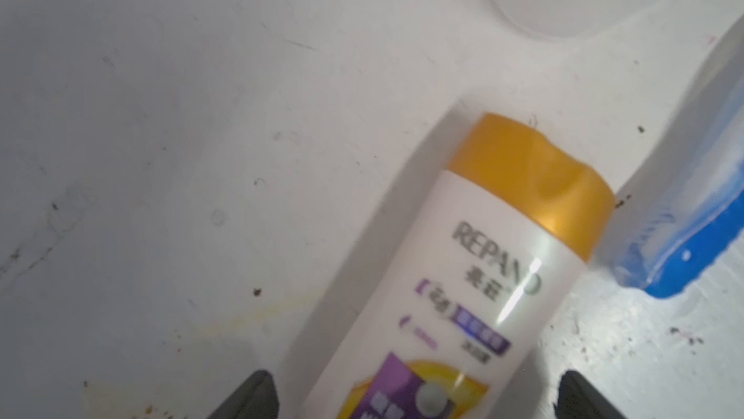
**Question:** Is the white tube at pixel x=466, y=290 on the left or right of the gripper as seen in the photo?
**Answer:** Right

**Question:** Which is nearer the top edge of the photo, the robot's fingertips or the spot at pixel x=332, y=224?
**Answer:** The spot at pixel x=332, y=224

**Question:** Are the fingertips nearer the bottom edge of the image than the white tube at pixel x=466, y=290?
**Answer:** Yes

